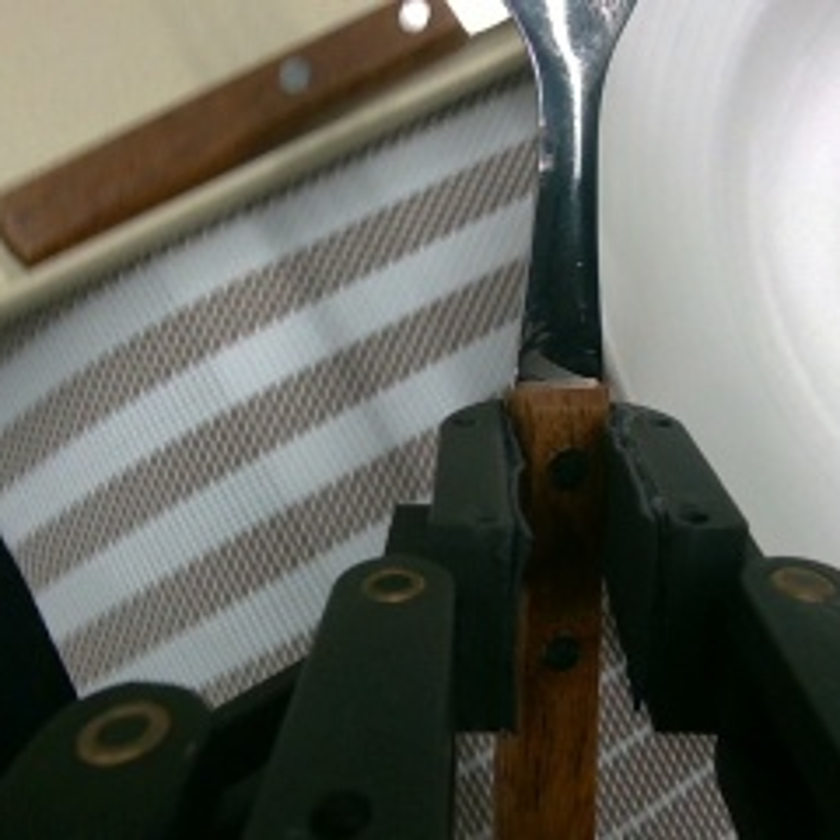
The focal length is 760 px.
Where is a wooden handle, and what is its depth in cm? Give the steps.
Position in the image: (285, 96)
Endpoints: (210, 93), (242, 159)
Apparent span = √((242 - 210)² + (159 - 93)²) = 73 px
True span ≈ 1.4 cm
Depth = focal length · true span / apparent span = 760 · 1.4 / 73 = 14.6 cm
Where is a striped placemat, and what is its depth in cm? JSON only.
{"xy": [197, 414], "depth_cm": 14.8}
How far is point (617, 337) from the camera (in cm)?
11.6
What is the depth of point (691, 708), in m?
0.076
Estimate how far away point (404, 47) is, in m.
0.149
